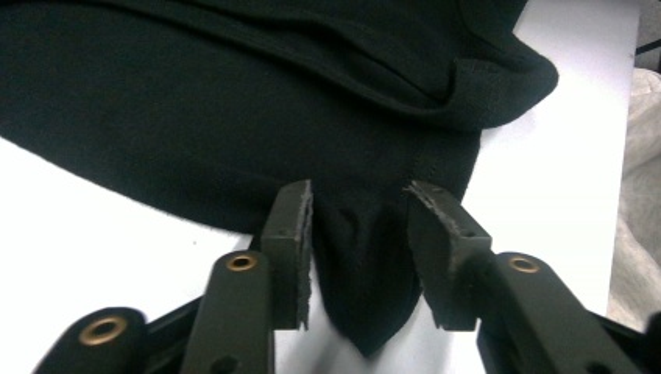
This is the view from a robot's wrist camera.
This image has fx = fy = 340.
- Compare the depth of the spot at 293,45 and the spot at 125,242; which is closer to the camera?
- The spot at 125,242
- Compare the depth of the spot at 161,103 and the spot at 465,329; which is closer to the camera?
- The spot at 465,329
- Compare the depth of the spot at 583,239 and the spot at 378,248; which is closer to the camera?
- The spot at 378,248
- If I drew a straight line from the spot at 465,329 to the spot at 125,242, how long would it be? Use centimeters.
- 10.1 centimeters
- If I'm looking through this camera, how far away is the spot at 148,206? Use centimeters.
- 11.2 centimeters
- What's the spatial distance between the spot at 161,103 and the spot at 148,206? Use centimeters.
- 4.3 centimeters
